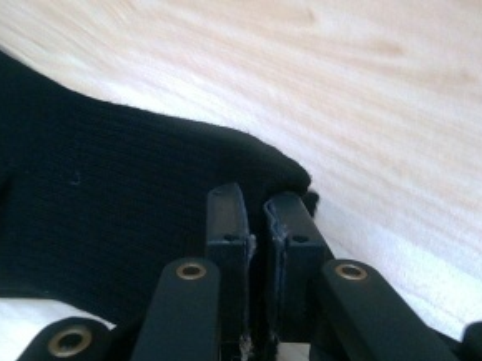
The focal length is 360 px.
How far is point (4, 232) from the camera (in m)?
0.154
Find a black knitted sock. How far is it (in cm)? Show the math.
Location: (49, 183)
Opposite edges: (3, 294), (84, 97)
Span in the image = √((84 - 3)² + (294 - 97)²) = 213 px
Physical span ≈ 9.6 cm
Depth = focal length · physical span / span in the image = 360 · 9.6 / 213 = 16.2 cm
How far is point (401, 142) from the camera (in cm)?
16.2
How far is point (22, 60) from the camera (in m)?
0.204
